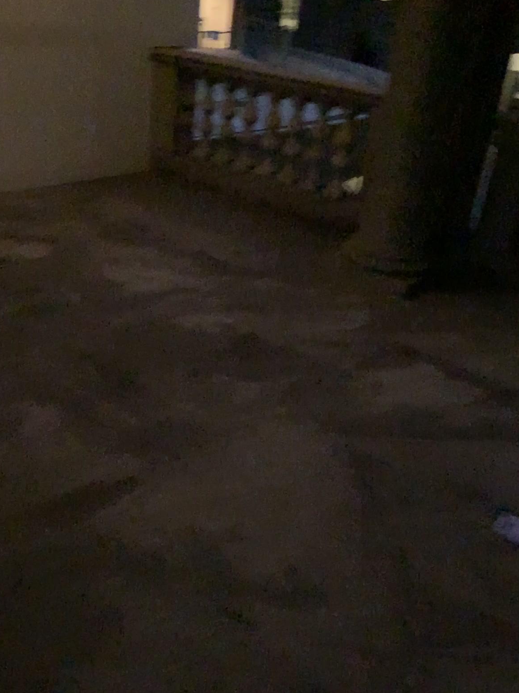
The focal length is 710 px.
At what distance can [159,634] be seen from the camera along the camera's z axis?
1821 mm

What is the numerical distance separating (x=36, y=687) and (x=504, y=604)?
1282 mm

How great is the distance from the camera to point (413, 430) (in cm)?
285

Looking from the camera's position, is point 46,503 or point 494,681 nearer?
point 494,681

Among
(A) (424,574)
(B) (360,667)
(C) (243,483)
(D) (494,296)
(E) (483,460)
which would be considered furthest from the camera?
(D) (494,296)

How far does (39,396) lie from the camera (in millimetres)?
2718

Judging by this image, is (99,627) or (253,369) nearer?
(99,627)

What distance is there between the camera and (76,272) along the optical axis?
3.87 m

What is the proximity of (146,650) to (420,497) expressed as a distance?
1.11 metres

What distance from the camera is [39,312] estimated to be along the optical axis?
3.37 meters

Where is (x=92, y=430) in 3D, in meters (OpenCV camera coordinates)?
(-0.60, 0.30, 2.57)

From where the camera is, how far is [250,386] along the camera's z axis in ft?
9.85

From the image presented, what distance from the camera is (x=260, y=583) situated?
2.02 metres

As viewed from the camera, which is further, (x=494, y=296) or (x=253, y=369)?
(x=494, y=296)

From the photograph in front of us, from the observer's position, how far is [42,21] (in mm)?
4803

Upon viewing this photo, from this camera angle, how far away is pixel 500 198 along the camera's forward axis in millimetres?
4483

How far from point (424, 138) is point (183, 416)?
219 centimetres

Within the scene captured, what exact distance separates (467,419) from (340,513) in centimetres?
90

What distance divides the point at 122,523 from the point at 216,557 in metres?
0.31

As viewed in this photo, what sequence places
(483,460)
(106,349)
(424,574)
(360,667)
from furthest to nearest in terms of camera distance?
(106,349)
(483,460)
(424,574)
(360,667)

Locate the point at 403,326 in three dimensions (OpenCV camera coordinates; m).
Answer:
(0.76, -0.11, 3.74)

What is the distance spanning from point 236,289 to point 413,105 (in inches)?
55.4

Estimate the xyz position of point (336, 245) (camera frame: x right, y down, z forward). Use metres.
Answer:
(0.52, -0.67, 4.75)
